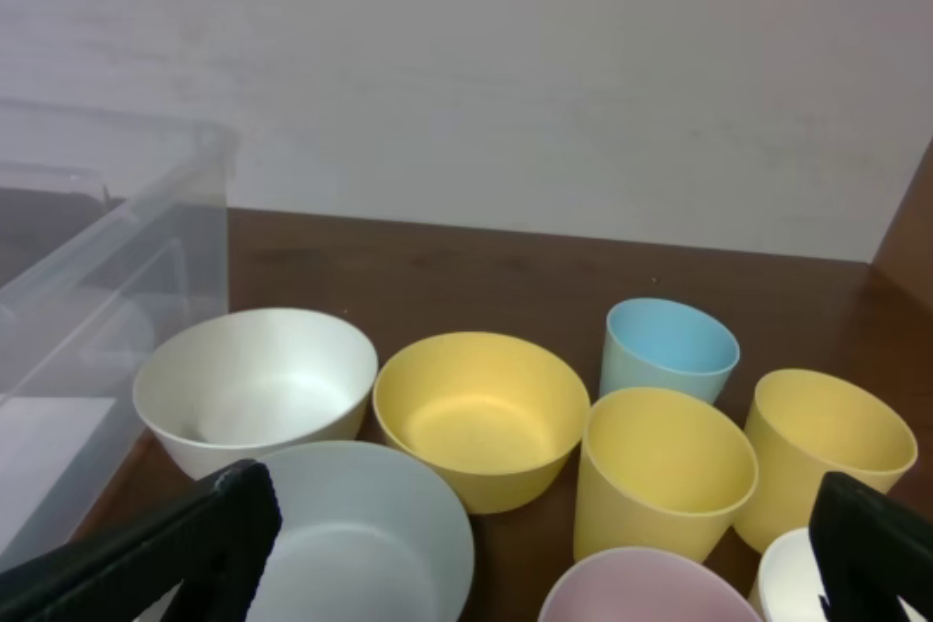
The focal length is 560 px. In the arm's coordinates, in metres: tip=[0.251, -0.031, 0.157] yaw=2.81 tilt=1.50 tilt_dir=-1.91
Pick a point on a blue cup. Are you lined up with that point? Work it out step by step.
Blue cup: pixel (672, 348)
Spot straight below the gripper: below the image
Gap right in the image ≈ 0.095 m
Gap up in the image ≈ 0.233 m
Image right, in the arm's axes = (cos(yaw), sin(yaw)) = (cos(2.81), sin(2.81)) = (-0.946, 0.326)
Image up, in the arm's axes = (-sin(yaw), cos(yaw)) = (-0.326, -0.946)
Move = gap right × image right + gap up × image up = 0.095 × (-0.946, 0.326) + 0.233 × (-0.326, -0.946) = (-0.166, -0.189) m
New position = tip + move = (0.251, -0.031) + (-0.166, -0.189) = (0.085, -0.220) m
Length of the move = √((-0.166)² + (-0.189)²) = 0.252 m
Lined up (within 0.02 m)? 0.252 ≥ 0.02, so no
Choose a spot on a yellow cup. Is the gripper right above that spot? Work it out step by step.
Yellow cup: pixel (669, 472)
Spot straight below the gripper: below the image
Gap right in the image ≈ 0.079 m
Gap up in the image ≈ 0.142 m
Image right, in the arm's axes = (cos(yaw), sin(yaw)) = (cos(2.81), sin(2.81)) = (-0.946, 0.326)
Image up, in the arm's axes = (-sin(yaw), cos(yaw)) = (-0.326, -0.946)
Move = gap right × image right + gap up × image up = 0.079 × (-0.946, 0.326) + 0.142 × (-0.326, -0.946) = (-0.121, -0.109) m
New position = tip + move = (0.251, -0.031) + (-0.121, -0.109) = (0.130, -0.140) m
Length of the move = √((-0.121)² + (-0.109)²) = 0.163 m
Lined up (within 0.02 m)? 0.163 ≥ 0.02, so no
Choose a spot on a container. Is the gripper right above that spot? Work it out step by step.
Container: pixel (104, 178)
Spot straight below the gripper: below the image
Gap right in the image ≈ -0.275 m
Gap up in the image ≈ 0.282 m
Image right, in the arm's axes = (cos(yaw), sin(yaw)) = (cos(2.81), sin(2.81)) = (-0.946, 0.326)
Image up, in the arm's axes = (-sin(yaw), cos(yaw)) = (-0.326, -0.946)
Move = gap right × image right + gap up × image up = -0.275 × (-0.946, 0.326) + 0.282 × (-0.326, -0.946) = (0.168, -0.356) m
New position = tip + move = (0.251, -0.031) + (0.168, -0.356) = (0.419, -0.387) m
Length of the move = √(0.168² + (-0.356)²) = 0.394 m
Lined up (within 0.02 m)? 0.394 ≥ 0.02, so no
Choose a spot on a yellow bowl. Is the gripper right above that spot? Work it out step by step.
Yellow bowl: pixel (481, 399)
Spot straight below the gripper: below the image
Gap right in the image ≈ -0.023 m
Gap up in the image ≈ 0.226 m
Image right, in the arm's axes = (cos(yaw), sin(yaw)) = (cos(2.81), sin(2.81)) = (-0.946, 0.326)
Image up, in the arm's axes = (-sin(yaw), cos(yaw)) = (-0.326, -0.946)
Move = gap right × image right + gap up × image up = -0.023 × (-0.946, 0.326) + 0.226 × (-0.326, -0.946) = (-0.052, -0.221) m
New position = tip + move = (0.251, -0.031) + (-0.052, -0.221) = (0.199, -0.252) m
Length of the move = √((-0.052)² + (-0.221)²) = 0.227 m
Lined up (within 0.02 m)? 0.227 ≥ 0.02, so no
